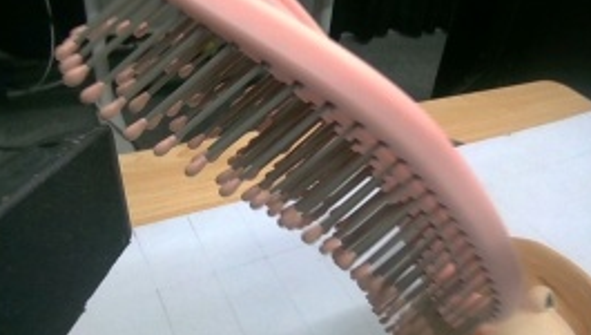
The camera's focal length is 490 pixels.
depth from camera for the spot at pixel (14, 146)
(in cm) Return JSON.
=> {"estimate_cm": 142.6}
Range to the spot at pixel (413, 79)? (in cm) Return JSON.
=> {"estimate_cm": 211.2}
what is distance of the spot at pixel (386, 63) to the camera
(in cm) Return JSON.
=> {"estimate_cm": 220.5}
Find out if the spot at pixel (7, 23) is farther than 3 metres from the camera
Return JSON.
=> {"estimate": false}
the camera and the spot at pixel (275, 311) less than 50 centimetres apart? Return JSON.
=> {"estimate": true}
